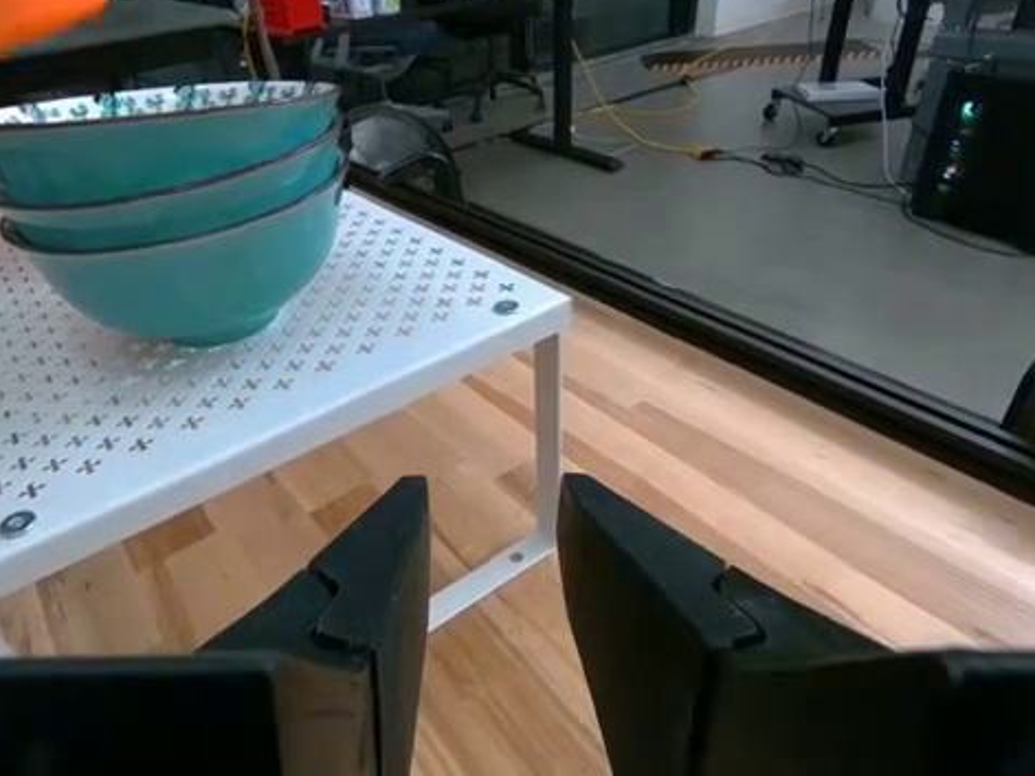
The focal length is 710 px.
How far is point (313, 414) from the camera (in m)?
0.224
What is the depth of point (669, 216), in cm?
273.1
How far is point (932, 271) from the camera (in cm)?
221.2
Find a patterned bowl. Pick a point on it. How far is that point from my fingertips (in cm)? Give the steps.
Where the fingertips would meet: at (503, 502), depth ≈ 10.9 cm
Patterned bowl: at (196, 207), depth ≈ 20.4 cm
Forward = object depth - fingertip depth = 20.4 - 10.9 = 9.5 cm
Right of the fingertips ≈ -8.0 cm
Down from the fingertips ≈ -6.9 cm
Distance = √(forward² + right² + down²) = √(9.5² + (-8.0)² + (-6.9)²) = 14.2 cm
